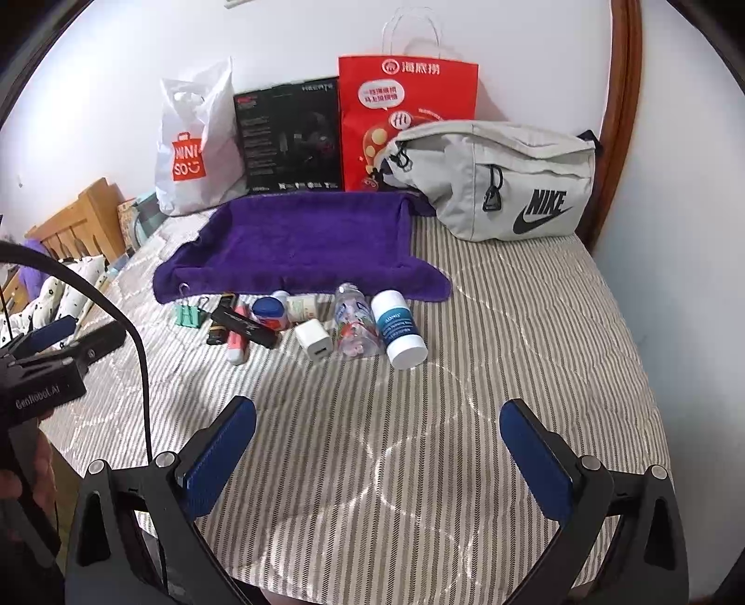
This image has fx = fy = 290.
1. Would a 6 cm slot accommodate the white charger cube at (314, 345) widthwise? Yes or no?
yes
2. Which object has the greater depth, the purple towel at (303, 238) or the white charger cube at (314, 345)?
purple towel
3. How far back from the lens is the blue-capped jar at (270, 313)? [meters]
0.281
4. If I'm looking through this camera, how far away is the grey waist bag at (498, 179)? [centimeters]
33.2
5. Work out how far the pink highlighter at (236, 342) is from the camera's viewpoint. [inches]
10.9
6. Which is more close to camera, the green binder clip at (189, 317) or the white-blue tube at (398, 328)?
white-blue tube
